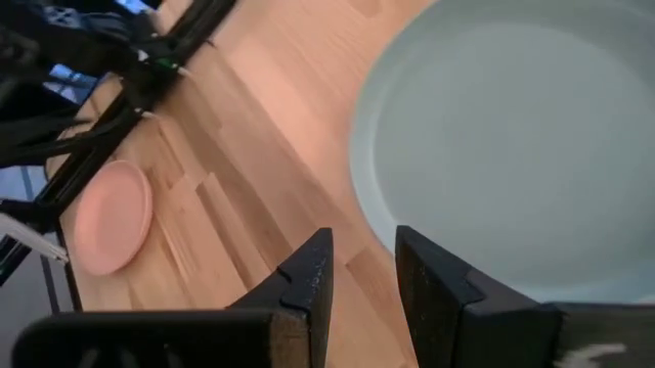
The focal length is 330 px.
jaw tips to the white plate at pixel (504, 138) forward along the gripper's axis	94 millimeters
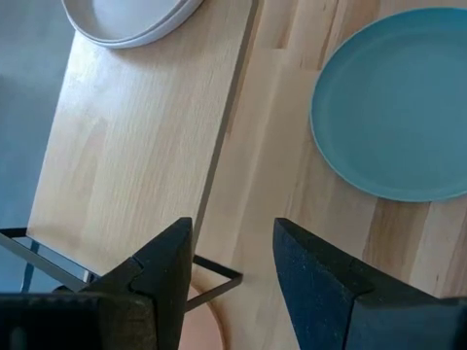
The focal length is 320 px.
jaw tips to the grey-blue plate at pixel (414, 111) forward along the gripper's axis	217 millimeters
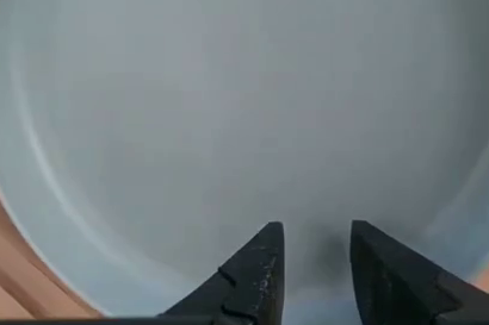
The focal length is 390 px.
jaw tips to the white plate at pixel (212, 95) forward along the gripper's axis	35 millimeters
